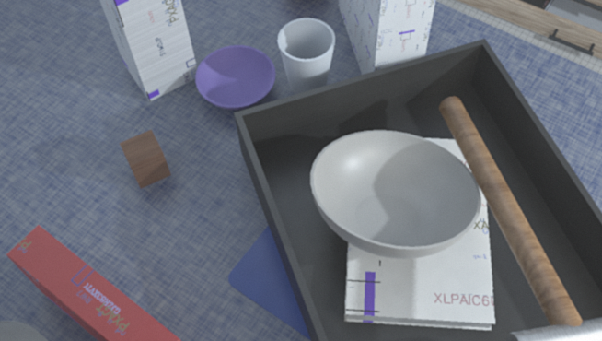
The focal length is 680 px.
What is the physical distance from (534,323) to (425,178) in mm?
181

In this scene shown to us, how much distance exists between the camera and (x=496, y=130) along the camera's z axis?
2.587 ft

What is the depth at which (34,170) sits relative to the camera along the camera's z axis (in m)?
0.78

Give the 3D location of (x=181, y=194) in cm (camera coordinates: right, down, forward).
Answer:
(-13.3, 2.7, 75.9)

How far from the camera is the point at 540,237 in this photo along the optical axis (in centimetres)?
71.6

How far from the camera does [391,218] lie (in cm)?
69.3

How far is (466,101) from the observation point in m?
0.81

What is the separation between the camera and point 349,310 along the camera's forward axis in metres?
0.66

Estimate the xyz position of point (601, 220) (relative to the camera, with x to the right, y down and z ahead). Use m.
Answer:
(0.289, 0.048, 0.644)

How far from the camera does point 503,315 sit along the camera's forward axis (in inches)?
26.49

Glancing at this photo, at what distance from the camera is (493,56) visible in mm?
754

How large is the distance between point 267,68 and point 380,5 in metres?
0.20

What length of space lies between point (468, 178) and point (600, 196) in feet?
0.57

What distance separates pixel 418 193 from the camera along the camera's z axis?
720 millimetres

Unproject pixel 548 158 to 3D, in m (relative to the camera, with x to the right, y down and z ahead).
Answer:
(0.259, -0.013, 0.701)
